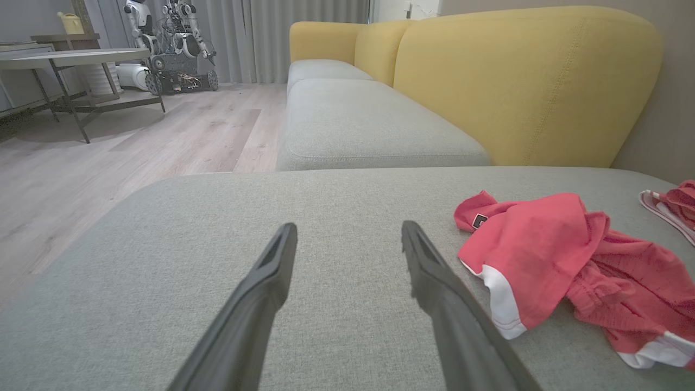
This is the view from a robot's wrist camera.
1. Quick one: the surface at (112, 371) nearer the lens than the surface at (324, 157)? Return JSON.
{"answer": true}
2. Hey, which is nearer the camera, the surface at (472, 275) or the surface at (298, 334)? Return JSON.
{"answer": "surface at (298, 334)"}
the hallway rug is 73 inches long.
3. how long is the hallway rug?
the hallway rug is 73 inches long.
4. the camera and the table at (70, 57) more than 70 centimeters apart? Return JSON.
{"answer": true}
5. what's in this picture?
an open gripper is over a grey sofa seat with crumpled red and white clothing on it, with yellow backrests, a table and a wheeled robot further back.
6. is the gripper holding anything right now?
no, its fingers are open and there's nothing between them.
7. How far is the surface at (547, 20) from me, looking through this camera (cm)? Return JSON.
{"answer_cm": 59.8}
